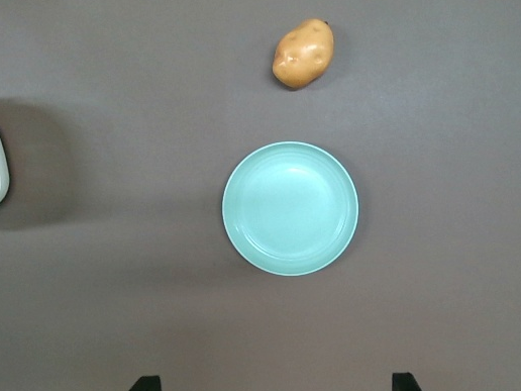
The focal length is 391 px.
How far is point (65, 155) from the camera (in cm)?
56.2
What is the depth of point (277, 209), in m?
0.572
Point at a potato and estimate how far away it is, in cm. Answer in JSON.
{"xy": [303, 55], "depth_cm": 49.0}
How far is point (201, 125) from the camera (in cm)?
55.3
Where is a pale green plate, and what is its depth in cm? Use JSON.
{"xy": [290, 207], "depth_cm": 57.1}
